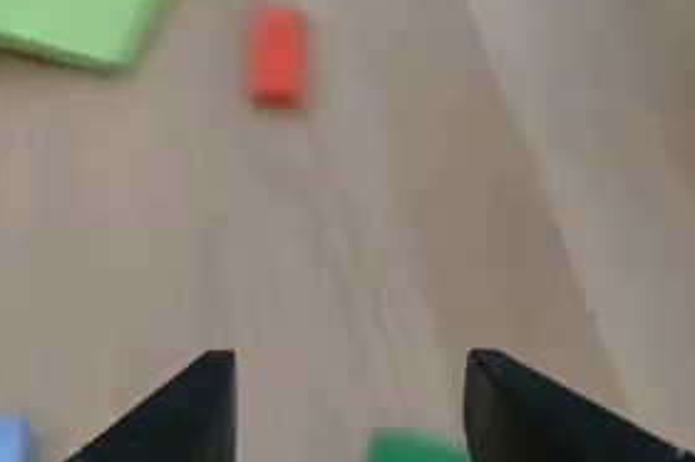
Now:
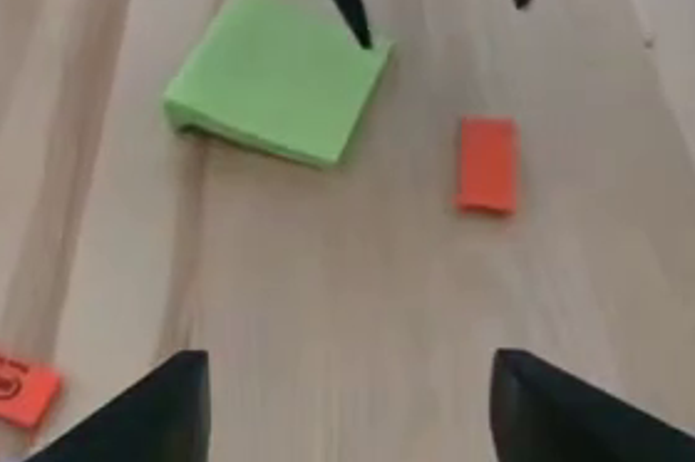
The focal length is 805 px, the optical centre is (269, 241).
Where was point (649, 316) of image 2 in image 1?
[436, 195]
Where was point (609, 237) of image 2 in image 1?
[399, 121]
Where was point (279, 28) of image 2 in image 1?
out of view
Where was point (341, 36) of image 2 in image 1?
out of view
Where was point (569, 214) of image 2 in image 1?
[360, 101]
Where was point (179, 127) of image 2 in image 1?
out of view
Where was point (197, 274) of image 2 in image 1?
out of view
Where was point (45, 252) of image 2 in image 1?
out of view
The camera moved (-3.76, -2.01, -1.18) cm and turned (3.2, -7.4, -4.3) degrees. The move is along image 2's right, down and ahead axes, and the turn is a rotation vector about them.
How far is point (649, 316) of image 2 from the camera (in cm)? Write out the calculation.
Same point in image 1: (436, 195)
Lens distortion: small
With the camera's turn undone = (436, 195) rotated by (-3.2, 7.4, 4.3) degrees = (549, 256)
Shift in x = 549 - 649 = -100 px
Pixels from centre = 549 - 269 = 280 px
Depth = (focal length * move right - pixels from centre * move ahead) / shift = (805 * (-3.76) - 280 * (-1.18)) / (-100) = (-3026.8 - (-330.4)) / (-100) = -2696.4 / (-100) = 27.0 cm
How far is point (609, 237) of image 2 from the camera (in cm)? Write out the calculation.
Same point in image 1: (399, 121)
Lens distortion: small
With the camera's turn undone = (399, 121) rotated by (-3.2, 7.4, 4.3) degrees = (515, 178)
Shift in x = 515 - 609 = -94 px
Pixels from centre = 515 - 269 = 246 px
Depth = (focal length * move right - pixels from centre * move ahead) / shift = (805 * (-3.76) - 246 * (-1.18)) / (-94) = (-3026.8 - (-290.28)) / (-94) = -2736.52 / (-94) = 29.1 cm
